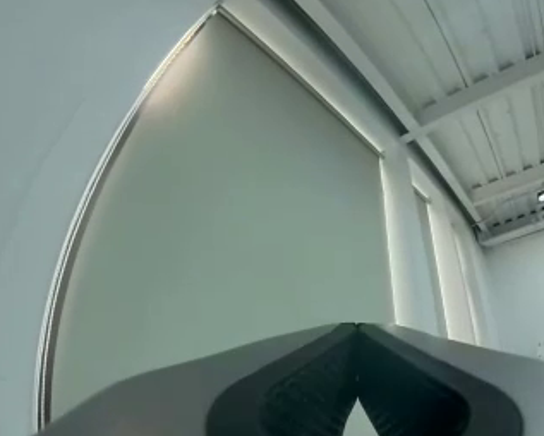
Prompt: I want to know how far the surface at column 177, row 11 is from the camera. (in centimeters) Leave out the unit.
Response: 78.5

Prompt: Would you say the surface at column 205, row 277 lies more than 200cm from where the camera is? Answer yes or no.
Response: no

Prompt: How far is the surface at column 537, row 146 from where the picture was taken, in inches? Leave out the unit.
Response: 70.1

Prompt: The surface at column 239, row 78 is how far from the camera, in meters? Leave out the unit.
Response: 1.135

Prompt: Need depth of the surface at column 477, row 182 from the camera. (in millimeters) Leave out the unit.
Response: 2563

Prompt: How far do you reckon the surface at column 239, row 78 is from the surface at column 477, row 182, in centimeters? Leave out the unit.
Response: 311.6

